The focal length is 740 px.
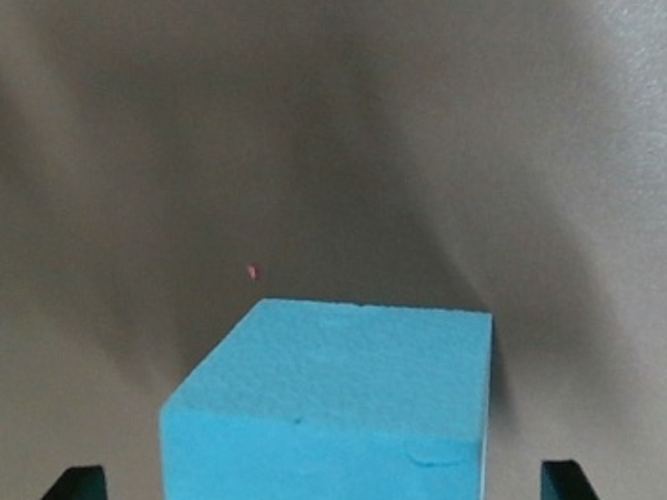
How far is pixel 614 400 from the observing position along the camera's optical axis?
0.569ft

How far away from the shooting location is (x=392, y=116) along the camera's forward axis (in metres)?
0.167

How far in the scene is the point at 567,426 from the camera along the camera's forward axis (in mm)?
178

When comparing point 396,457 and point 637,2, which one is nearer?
point 396,457

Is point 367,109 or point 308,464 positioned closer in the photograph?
point 308,464

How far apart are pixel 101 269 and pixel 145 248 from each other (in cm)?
1.4

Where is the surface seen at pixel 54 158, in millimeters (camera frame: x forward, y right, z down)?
(190, -71, -23)

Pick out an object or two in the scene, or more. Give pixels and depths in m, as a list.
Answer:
- blue cube (333, 476): 0.126 m

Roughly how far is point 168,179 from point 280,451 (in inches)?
3.29

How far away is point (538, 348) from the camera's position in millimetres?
174

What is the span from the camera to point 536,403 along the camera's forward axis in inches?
7.01

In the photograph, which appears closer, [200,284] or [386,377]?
[386,377]

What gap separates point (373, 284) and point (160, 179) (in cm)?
5.9

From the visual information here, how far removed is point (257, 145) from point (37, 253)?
69 mm

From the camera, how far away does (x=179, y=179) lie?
0.184m

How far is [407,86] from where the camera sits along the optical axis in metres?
0.164

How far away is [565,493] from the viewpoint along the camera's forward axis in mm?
133

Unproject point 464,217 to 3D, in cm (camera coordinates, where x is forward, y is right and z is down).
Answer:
(16.9, 3.1, -0.8)
